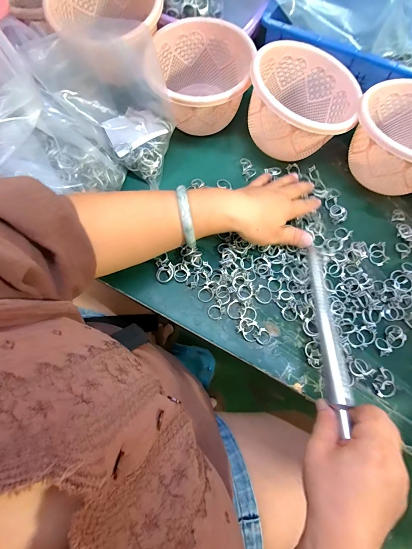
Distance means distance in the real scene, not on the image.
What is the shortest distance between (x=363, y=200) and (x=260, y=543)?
0.499m

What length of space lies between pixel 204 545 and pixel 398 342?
288mm

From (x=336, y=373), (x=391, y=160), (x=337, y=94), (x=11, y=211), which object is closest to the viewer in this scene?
(x=11, y=211)

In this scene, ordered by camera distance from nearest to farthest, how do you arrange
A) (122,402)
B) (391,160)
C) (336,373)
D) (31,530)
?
(31,530) → (122,402) → (336,373) → (391,160)

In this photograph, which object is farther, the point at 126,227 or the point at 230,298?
the point at 230,298

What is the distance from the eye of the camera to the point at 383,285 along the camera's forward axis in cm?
34.2

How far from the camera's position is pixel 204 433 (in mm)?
282

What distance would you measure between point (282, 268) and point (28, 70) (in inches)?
14.10

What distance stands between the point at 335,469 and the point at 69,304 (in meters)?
0.257

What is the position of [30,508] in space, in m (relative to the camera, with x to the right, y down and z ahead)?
(-0.081, 0.108, 0.124)

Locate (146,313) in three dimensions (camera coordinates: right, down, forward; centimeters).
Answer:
(-11.0, 7.2, 49.7)

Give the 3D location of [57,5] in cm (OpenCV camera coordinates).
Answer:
(-21.2, -38.4, 38.3)

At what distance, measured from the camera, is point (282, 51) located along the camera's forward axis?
14.06 inches

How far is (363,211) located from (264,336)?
23.5cm

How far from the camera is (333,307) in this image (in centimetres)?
32.6

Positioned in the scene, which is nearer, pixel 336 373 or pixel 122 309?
pixel 336 373

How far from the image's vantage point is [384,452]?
205mm

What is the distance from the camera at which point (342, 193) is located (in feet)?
1.281

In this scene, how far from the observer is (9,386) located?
0.463ft

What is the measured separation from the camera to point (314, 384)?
0.306 m

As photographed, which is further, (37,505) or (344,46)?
(344,46)

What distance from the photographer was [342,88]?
372mm

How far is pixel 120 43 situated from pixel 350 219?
38.3 centimetres
